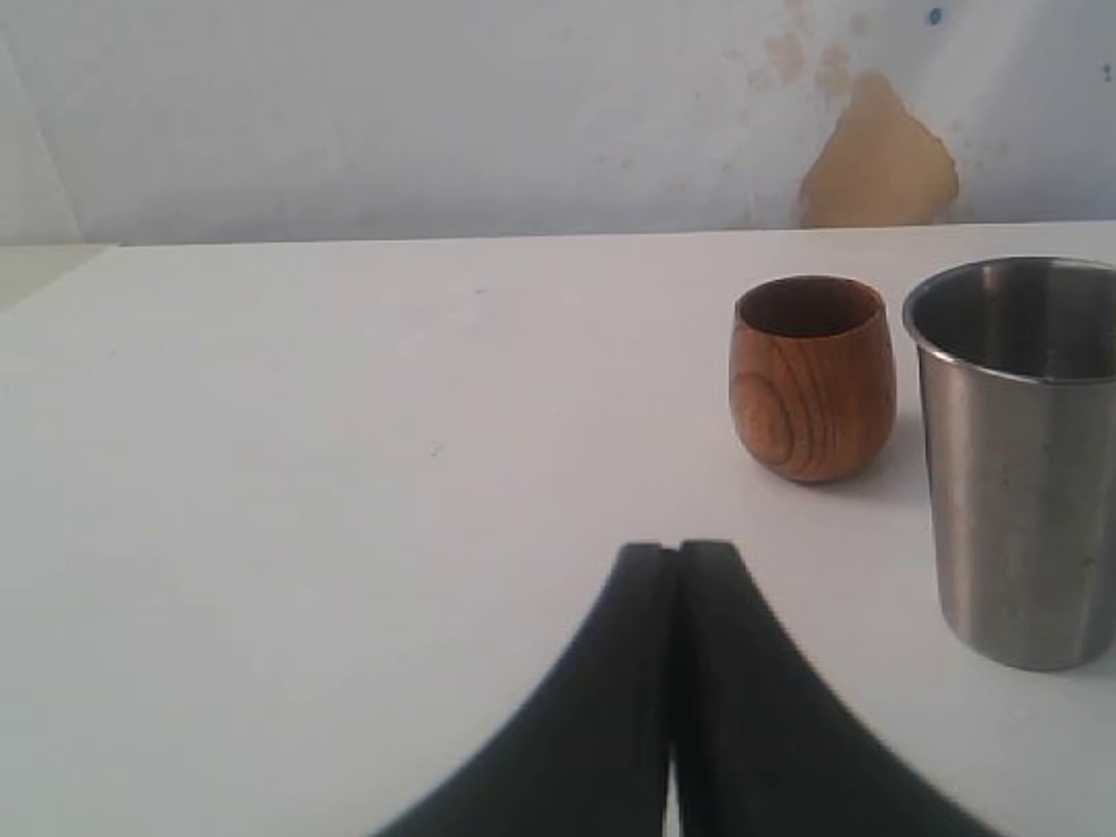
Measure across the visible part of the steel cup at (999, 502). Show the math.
Actual size ≈ 13.9 cm
Edge pixels: (958, 638), (1073, 259)
Size in pixels = sqrt((1073 - 958)^2 + (638 - 259)^2) = 396 px
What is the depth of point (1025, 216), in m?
0.729
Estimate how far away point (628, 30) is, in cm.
70.1
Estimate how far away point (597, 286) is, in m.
0.673
